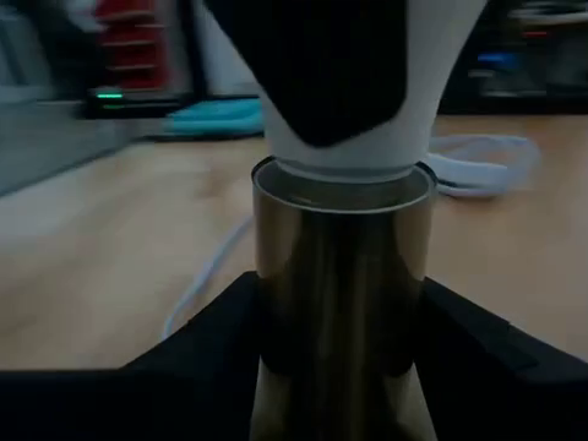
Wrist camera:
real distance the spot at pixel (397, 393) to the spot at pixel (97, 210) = 28.4 cm
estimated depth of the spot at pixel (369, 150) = 6.9 cm
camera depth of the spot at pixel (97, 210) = 30.9 cm
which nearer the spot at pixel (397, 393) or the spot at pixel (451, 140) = the spot at pixel (397, 393)
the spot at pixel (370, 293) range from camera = 7.7 cm
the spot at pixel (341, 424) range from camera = 9.0 cm
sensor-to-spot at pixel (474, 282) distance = 18.3 cm
